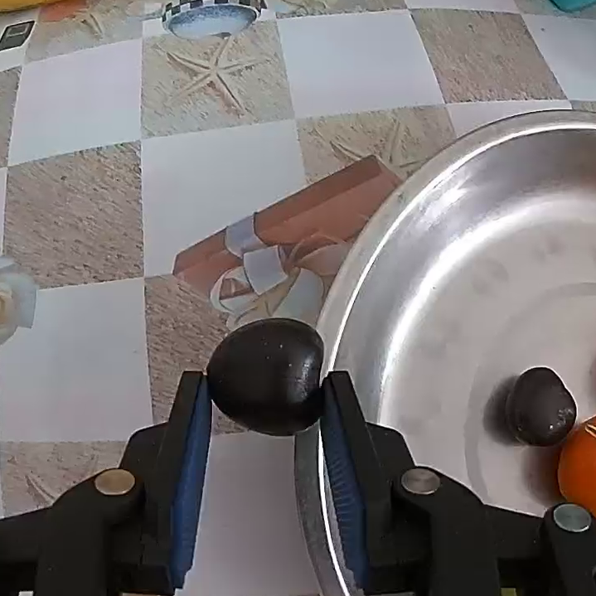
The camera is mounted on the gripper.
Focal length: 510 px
Q1. Which side of the image, left or right, is farther from the large steel bowl located at (x=503, y=218)?
A1. left

Q2. To look directly at the large steel bowl located at (x=503, y=218), should a person sharing the camera's viewpoint turn left or right?
A2. right

